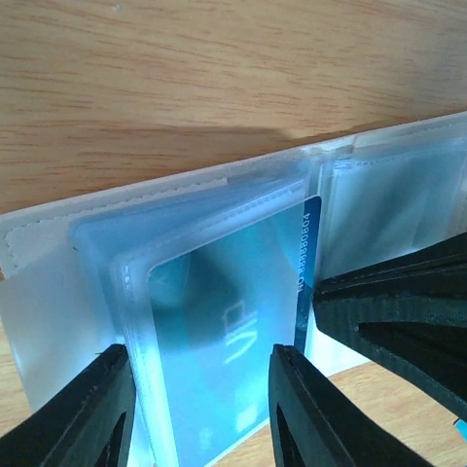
Q: Is the gripper horizontally offset to the right of the opened cream-beige rectangular card holder at pixel (39, 229)?
A: Yes.
Q: The opened cream-beige rectangular card holder at pixel (39, 229) stays where it is. Does the teal plastic credit card at pixel (223, 332) need to move up or down in the image to get there?
A: Up.
Q: To put the teal plastic credit card at pixel (223, 332) where the opened cream-beige rectangular card holder at pixel (39, 229) is, should it go right or left in the photo?
A: Left.
